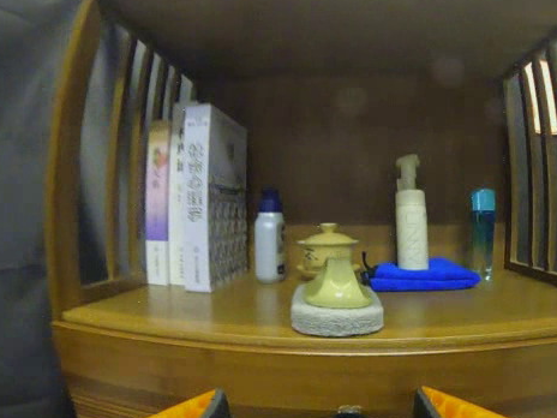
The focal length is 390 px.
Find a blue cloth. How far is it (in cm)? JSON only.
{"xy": [447, 276], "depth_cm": 45.5}
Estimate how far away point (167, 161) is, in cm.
46.1
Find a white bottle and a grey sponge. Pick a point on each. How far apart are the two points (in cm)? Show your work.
White bottle: at (270, 214), depth ≈ 50.8 cm
Grey sponge: at (318, 322), depth ≈ 28.8 cm
Gap across the image ≈ 12.0 cm
Depth gap = 50.8 - 28.8 = 22.0 cm
Distance = sqrt(gap across the image^2 + depth gap^2) = sqrt(12.0^2 + 22.0^2) = 25.1 cm
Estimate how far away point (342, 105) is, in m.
0.622
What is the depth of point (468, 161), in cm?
61.4
